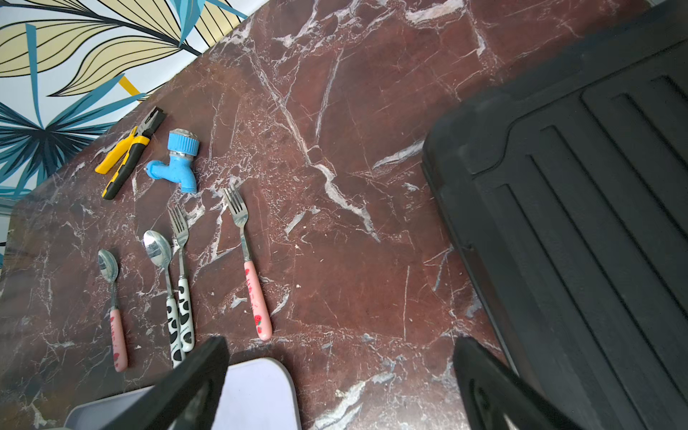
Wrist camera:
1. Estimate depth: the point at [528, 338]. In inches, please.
5.0
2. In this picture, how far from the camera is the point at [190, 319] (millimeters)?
301
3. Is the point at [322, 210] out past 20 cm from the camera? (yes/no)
yes
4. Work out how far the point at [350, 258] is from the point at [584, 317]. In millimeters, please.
168
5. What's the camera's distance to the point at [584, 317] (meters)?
0.117
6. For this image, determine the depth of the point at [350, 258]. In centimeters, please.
24.7
